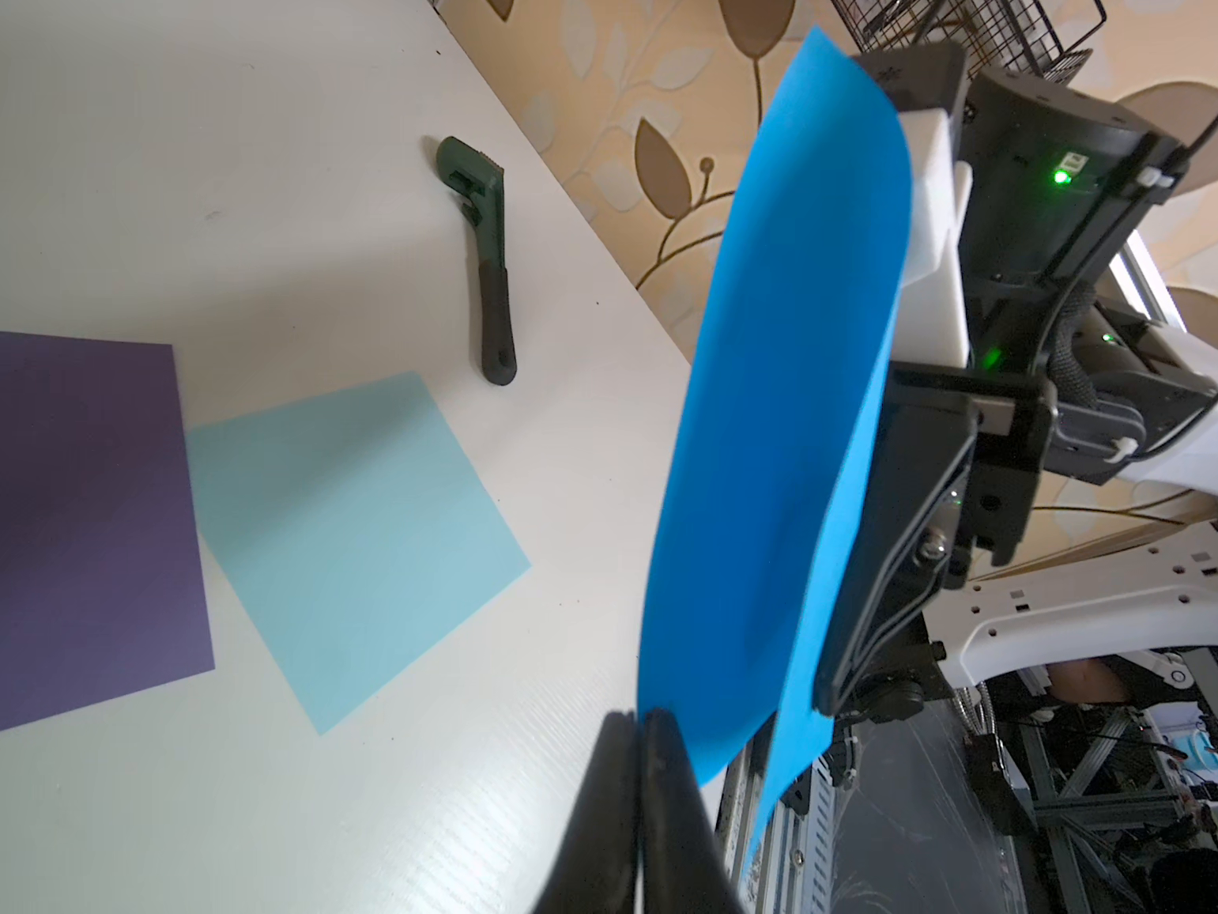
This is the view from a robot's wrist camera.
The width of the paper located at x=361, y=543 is 138 mm.
